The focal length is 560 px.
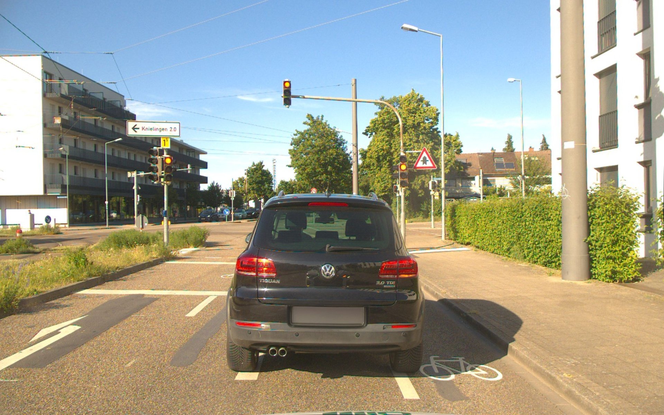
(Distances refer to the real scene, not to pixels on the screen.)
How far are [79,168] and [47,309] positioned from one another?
60.2 metres

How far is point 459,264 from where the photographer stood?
1414 centimetres

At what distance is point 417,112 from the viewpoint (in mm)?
50156

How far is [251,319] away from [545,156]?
75.5 meters

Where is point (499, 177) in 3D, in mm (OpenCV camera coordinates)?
(21057, -3263, 72476)

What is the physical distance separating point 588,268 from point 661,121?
6006 millimetres

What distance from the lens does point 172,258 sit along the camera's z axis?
16441 mm

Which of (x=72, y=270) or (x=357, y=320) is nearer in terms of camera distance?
(x=357, y=320)

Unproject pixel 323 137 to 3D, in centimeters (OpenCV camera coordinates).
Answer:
(-161, -758, 6701)

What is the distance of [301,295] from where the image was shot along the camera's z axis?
4.53m

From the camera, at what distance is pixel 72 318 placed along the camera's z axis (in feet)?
25.5

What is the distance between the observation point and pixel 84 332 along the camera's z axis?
679cm

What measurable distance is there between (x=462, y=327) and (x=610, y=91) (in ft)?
41.6

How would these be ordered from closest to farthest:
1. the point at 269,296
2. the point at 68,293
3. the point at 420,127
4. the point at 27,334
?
the point at 269,296, the point at 27,334, the point at 68,293, the point at 420,127

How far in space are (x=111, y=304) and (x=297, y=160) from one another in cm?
6129

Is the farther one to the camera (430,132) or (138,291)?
(430,132)

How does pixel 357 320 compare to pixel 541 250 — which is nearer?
pixel 357 320

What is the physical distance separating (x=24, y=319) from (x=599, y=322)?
295 inches

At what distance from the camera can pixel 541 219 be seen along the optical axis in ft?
43.5

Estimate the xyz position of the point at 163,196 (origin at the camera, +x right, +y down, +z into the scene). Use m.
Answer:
(-23.11, -0.97, 74.28)

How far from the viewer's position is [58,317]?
7.73m

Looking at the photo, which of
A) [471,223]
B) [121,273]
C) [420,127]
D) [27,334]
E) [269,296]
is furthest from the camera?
[420,127]

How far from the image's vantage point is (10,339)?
646 centimetres
